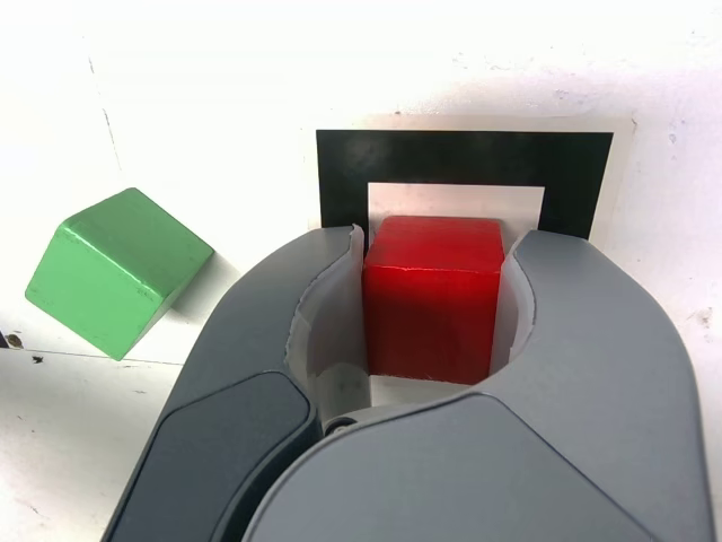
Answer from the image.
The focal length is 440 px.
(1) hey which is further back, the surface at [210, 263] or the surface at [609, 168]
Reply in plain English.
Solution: Between the surface at [609, 168] and the surface at [210, 263], the one that lies farther from the camera is the surface at [210, 263].
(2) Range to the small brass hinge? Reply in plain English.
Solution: This photo doesn't show any small brass hinge.
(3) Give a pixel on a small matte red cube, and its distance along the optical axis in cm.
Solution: [432, 295], 11.9 centimeters
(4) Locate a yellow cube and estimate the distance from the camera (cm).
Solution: I can't see the yellow cube here.
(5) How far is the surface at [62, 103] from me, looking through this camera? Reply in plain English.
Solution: The surface at [62, 103] appears at a camera distance of 16.1 centimeters.
